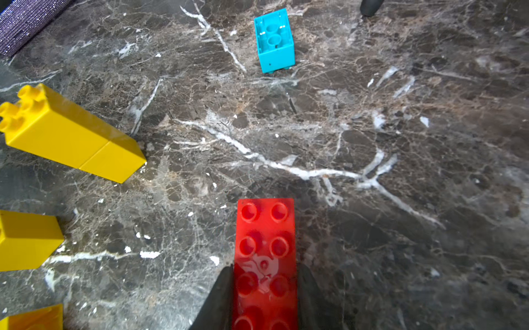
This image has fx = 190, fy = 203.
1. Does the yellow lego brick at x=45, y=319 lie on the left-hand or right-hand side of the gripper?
left
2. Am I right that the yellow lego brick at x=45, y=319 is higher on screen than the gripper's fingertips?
no
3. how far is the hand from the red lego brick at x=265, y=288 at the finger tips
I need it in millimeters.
9 mm
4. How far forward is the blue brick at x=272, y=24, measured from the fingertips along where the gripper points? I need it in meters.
0.151 m
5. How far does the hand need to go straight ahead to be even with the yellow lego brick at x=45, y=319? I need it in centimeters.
1.4 cm
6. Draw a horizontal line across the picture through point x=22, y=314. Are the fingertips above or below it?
above
